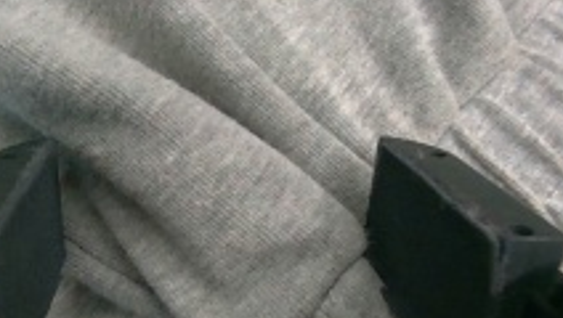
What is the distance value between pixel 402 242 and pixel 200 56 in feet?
0.143

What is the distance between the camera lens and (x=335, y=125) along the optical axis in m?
0.102

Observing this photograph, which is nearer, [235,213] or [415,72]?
[235,213]

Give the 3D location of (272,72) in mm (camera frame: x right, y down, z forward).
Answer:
(-2, -15, 102)

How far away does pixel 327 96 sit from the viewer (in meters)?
0.103

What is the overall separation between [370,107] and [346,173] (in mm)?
15

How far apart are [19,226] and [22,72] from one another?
2.6 centimetres

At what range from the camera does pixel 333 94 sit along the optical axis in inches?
4.08

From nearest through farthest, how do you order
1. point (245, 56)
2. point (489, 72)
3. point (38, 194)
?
point (38, 194) → point (245, 56) → point (489, 72)

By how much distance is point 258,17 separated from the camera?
0.349ft

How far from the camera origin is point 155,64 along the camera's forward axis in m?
0.098

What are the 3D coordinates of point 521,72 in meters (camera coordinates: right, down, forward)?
(0.045, -0.016, 0.122)

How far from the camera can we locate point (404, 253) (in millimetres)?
89

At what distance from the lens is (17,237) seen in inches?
2.74

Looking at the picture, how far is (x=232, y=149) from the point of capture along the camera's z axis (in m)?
0.091

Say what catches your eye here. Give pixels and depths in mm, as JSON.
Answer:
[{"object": "cloth", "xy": [221, 168], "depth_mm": 89}]

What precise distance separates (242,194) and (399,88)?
0.129ft

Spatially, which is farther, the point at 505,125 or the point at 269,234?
the point at 505,125
